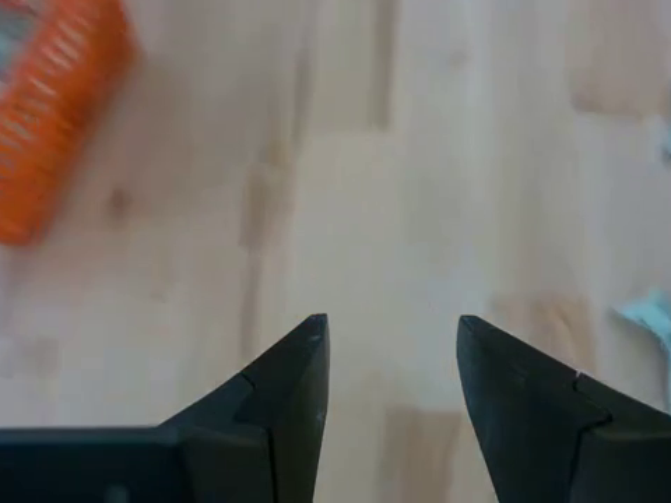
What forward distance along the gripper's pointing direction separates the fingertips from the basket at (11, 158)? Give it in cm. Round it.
9 cm
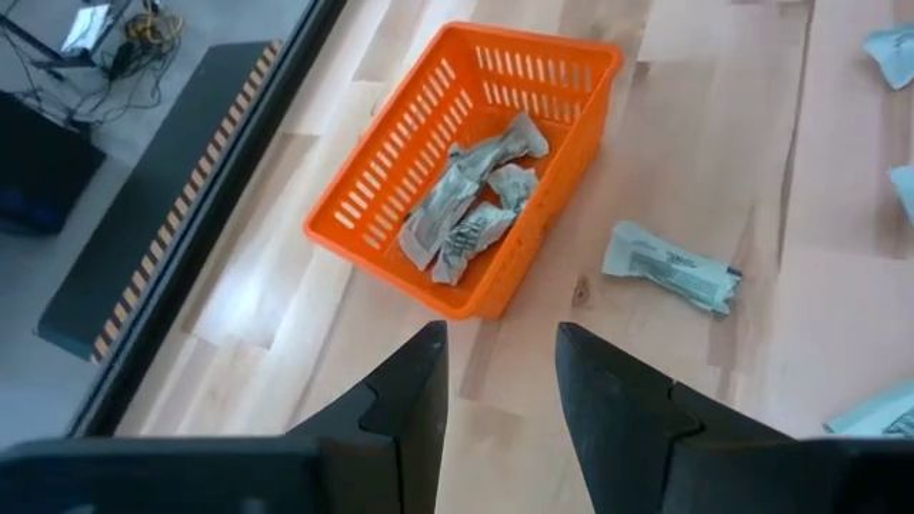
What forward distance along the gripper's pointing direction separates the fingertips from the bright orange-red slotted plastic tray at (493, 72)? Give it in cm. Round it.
20 cm
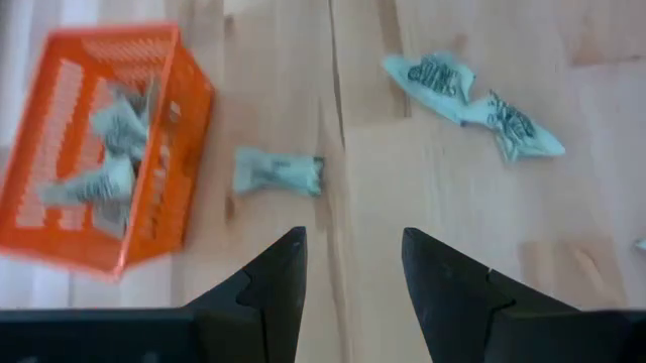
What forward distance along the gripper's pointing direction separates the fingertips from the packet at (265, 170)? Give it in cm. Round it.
11 cm
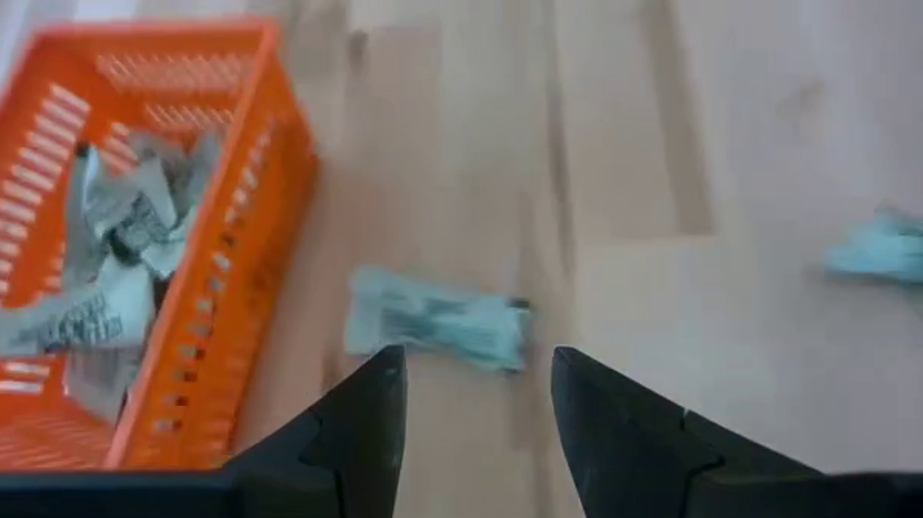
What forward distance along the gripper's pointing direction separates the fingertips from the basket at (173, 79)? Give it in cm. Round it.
10 cm
